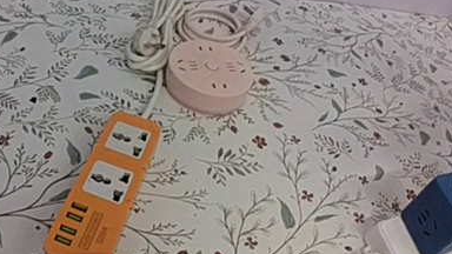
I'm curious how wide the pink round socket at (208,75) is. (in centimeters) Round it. 9 cm
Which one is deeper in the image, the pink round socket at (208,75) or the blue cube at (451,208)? the pink round socket
